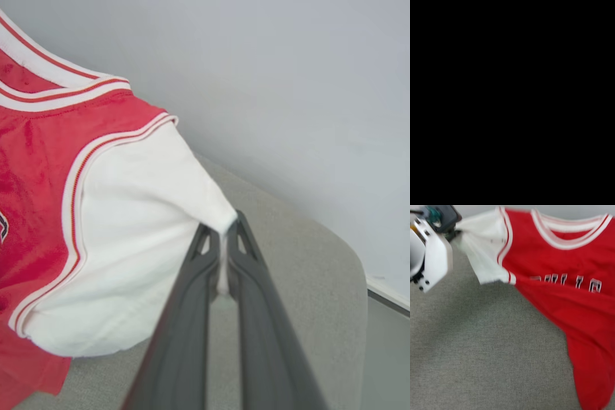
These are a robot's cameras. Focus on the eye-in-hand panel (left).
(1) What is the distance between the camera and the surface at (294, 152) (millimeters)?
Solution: I'd say 523 millimeters.
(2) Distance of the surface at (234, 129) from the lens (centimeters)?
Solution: Maybe 53.2 centimeters.
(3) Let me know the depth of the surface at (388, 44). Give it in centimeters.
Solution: It's about 33.3 centimeters away.
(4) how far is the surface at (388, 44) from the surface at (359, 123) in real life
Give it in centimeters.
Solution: Straight line: 12.2 centimeters.
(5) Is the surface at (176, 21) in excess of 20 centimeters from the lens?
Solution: Yes
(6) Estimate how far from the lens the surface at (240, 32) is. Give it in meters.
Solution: 0.391 meters, roughly.
